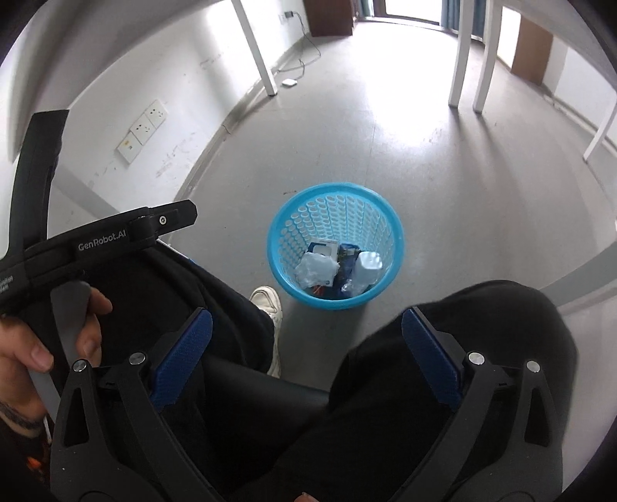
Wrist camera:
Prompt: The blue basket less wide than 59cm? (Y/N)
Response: Y

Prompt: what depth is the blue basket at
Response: The distance from the camera to the blue basket is 58.5cm.

